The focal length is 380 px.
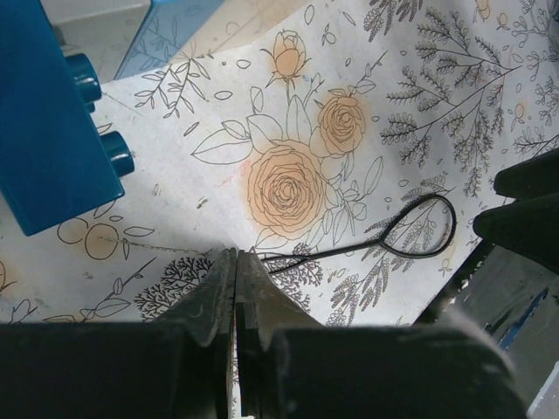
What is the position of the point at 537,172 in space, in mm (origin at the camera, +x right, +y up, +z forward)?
(127, 18, 196)

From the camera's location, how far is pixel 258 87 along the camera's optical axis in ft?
0.500

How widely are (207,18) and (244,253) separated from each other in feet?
0.263

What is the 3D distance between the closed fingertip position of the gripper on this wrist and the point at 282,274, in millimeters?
25

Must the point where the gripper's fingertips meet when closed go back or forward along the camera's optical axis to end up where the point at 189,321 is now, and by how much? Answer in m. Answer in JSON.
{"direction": "back", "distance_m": 0.072}

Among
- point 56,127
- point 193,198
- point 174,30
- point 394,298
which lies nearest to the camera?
point 56,127

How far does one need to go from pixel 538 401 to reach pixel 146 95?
323 millimetres

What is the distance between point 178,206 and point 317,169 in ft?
0.214

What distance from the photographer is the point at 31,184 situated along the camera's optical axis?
62 millimetres

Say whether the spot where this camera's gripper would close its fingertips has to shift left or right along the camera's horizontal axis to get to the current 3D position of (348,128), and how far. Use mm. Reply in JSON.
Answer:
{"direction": "right", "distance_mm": 47}

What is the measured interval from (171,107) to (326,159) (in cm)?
7.2

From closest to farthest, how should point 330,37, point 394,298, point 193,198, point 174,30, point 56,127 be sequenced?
point 56,127
point 174,30
point 193,198
point 330,37
point 394,298

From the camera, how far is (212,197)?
14.6 centimetres

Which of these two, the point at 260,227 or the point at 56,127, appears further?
the point at 260,227

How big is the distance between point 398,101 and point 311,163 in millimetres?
61

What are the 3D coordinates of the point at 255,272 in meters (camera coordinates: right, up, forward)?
(-0.007, -0.019, 0.113)

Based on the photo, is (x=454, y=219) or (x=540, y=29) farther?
(x=540, y=29)

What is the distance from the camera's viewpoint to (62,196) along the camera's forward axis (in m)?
0.064

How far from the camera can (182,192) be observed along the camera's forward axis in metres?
0.140

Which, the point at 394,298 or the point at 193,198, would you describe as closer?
the point at 193,198

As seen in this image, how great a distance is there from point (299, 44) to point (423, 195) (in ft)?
0.337

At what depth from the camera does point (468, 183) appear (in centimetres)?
22.5

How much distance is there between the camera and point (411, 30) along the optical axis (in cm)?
19.3

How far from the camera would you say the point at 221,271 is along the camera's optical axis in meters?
0.114

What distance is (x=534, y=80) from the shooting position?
250mm

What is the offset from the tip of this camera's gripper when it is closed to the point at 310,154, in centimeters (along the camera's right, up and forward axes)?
(2.9, 4.4, 2.0)

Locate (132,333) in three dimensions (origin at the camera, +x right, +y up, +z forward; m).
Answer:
(-0.013, -0.011, 0.032)
